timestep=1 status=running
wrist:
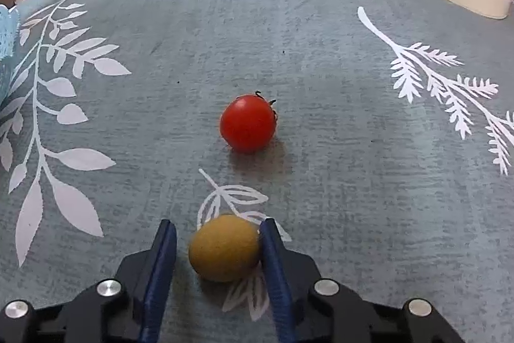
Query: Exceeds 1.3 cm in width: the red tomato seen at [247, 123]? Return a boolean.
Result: true
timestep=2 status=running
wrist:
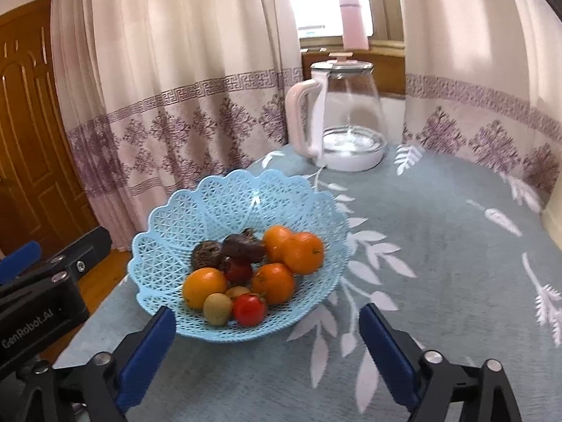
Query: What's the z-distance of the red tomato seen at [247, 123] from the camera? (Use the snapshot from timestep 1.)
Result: 14.7 cm
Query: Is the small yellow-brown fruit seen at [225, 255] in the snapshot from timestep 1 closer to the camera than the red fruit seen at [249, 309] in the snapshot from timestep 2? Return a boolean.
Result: true
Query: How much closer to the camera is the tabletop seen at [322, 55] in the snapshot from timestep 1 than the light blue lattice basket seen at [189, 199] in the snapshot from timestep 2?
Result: 9.5 cm
